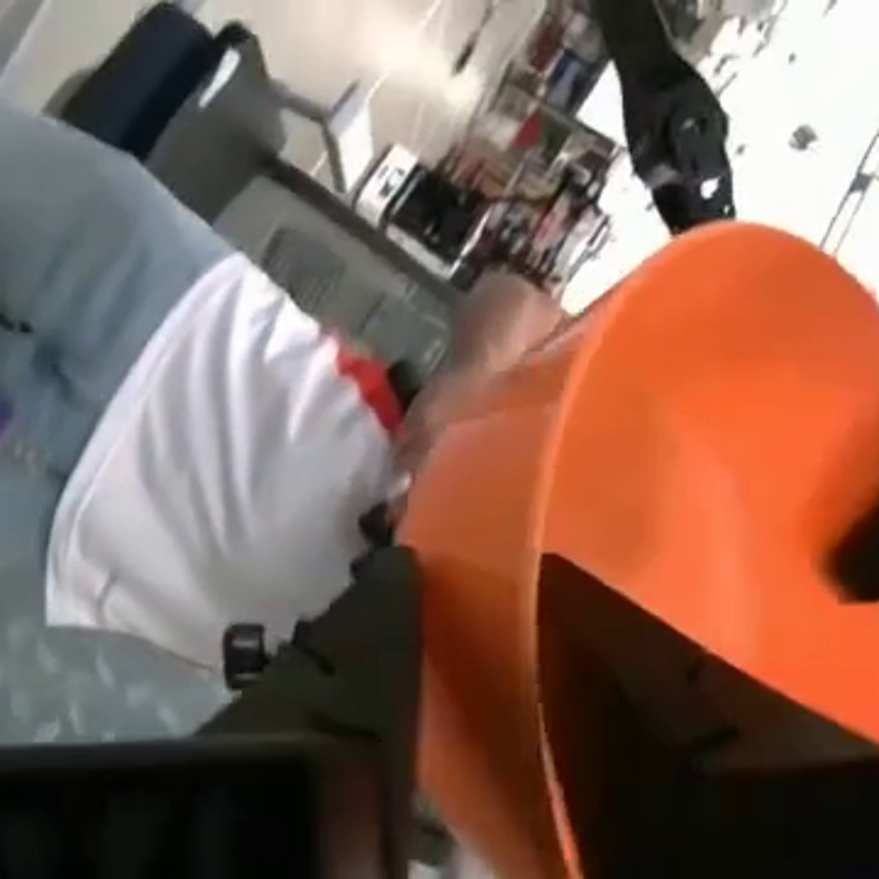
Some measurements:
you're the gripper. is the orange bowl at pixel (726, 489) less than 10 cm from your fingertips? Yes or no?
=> Yes
